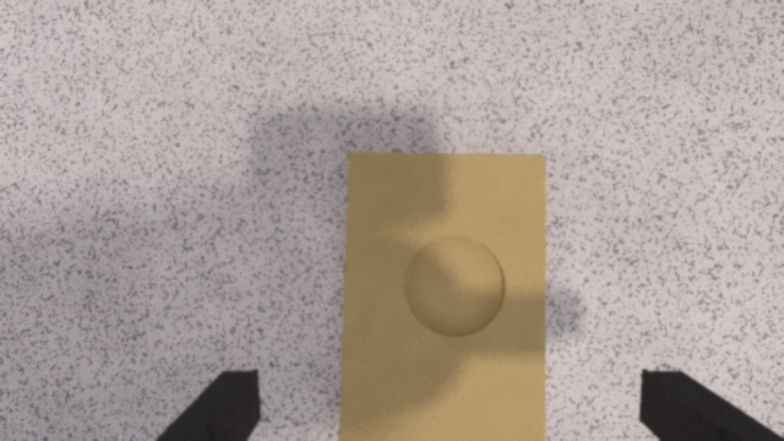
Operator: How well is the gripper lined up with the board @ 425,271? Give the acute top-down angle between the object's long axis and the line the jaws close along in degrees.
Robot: 88 deg
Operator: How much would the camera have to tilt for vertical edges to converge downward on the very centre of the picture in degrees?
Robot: 4 deg
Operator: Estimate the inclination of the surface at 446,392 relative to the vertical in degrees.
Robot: 90 deg
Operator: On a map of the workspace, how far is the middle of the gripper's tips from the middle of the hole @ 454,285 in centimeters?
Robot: 2 cm
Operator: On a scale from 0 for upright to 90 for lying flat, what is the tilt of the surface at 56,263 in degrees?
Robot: 90 deg
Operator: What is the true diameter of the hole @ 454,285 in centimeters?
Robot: 4 cm
